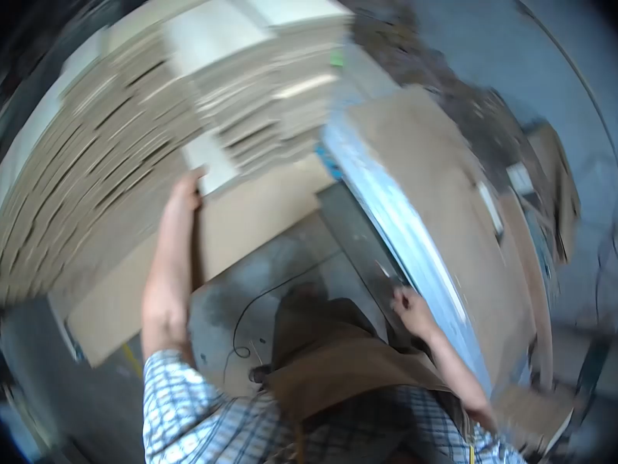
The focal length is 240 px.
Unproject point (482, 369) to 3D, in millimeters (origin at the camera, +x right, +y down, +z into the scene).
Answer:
(653, 516, 596)

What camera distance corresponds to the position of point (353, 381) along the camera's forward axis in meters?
0.205

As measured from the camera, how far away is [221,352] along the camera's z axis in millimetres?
1334

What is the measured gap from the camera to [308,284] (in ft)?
4.791

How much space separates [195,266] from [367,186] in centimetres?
50.7

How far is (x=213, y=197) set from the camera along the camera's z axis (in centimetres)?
57.6

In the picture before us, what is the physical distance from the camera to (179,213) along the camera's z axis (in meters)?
0.404

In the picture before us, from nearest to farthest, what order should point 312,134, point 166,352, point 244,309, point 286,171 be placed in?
point 166,352 → point 312,134 → point 286,171 → point 244,309

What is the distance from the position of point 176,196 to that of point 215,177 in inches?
5.27

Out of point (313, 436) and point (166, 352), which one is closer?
point (313, 436)

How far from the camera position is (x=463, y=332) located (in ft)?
2.007

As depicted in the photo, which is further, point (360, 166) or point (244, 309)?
point (244, 309)

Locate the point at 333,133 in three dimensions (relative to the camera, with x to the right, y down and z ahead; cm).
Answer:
(6.8, -28.6, 64.3)

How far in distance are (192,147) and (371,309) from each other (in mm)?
1324

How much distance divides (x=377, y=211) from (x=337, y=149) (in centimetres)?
20.7

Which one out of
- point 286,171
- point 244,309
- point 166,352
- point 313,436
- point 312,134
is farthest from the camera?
point 244,309

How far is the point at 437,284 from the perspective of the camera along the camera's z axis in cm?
61.8

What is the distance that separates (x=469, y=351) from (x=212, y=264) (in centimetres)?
87.0

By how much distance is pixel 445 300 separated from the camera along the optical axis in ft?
2.024

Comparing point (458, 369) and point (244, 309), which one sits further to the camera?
point (244, 309)

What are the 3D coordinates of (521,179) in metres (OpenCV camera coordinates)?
(0.846, -0.224, 0.641)

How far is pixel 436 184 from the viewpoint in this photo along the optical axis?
0.638 meters

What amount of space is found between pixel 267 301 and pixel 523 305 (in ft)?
4.450
